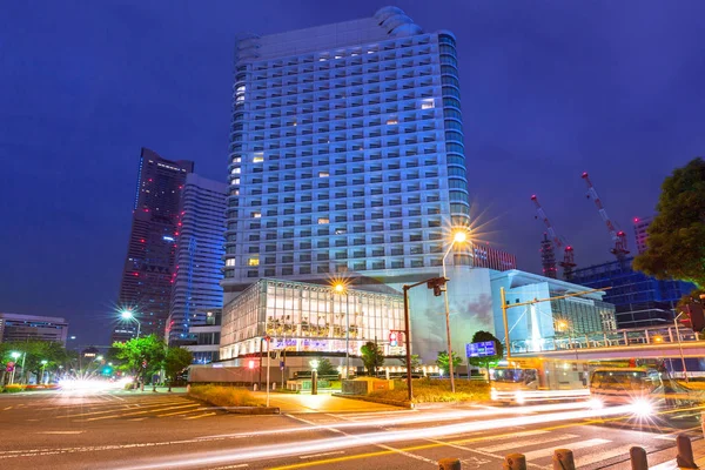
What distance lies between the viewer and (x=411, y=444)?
42.5ft

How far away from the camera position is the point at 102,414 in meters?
24.3

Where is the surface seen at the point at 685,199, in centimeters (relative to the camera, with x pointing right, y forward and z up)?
(2036, 2675, 219)

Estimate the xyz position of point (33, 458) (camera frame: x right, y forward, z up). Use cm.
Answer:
(-825, 1131, -579)

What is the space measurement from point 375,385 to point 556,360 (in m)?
18.9

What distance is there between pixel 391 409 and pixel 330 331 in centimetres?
5334

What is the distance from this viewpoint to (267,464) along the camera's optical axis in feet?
33.7

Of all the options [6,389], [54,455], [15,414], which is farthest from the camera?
[6,389]

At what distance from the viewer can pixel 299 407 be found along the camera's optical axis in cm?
2533

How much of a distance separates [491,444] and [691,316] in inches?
261

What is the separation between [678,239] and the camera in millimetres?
26531

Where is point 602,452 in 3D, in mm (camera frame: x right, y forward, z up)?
(6487, 11367, -5662)

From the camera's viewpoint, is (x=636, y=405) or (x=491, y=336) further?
(x=491, y=336)

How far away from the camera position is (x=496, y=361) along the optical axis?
2525 inches

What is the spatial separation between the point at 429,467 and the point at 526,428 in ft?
25.7

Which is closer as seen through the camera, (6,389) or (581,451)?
(581,451)

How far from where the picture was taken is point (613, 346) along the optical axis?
46.1 m

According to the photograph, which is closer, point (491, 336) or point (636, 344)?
point (636, 344)

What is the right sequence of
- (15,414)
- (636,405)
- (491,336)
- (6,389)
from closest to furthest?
1. (636,405)
2. (15,414)
3. (6,389)
4. (491,336)

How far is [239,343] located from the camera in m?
79.6

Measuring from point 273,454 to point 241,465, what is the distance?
59.1 inches

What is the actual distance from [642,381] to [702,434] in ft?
13.3

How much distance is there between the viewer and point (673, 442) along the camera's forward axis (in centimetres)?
1275
